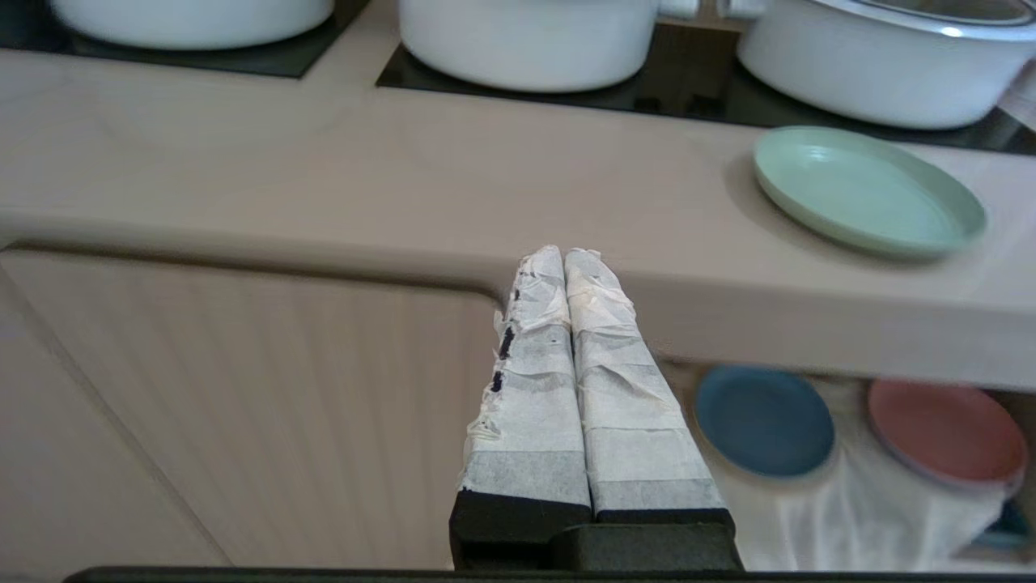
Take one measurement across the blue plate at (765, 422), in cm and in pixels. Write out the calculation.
True span ≈ 18.7 cm
Opposite edges: (696, 410), (833, 435)
Span in pixels = √((833 - 696)² + (435 - 410)²) = 139 px
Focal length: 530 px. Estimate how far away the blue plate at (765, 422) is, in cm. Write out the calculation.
Distance = focal length × true span / span in pixels = 530 × 18.7 / 139 = 71.3 cm
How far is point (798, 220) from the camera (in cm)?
44.3
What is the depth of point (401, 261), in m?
0.387
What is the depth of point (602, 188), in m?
0.467
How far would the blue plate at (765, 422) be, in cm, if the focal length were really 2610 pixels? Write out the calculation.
Distance = focal length × true span / span in pixels = 2610 × 18.7 / 139 = 351.1 cm
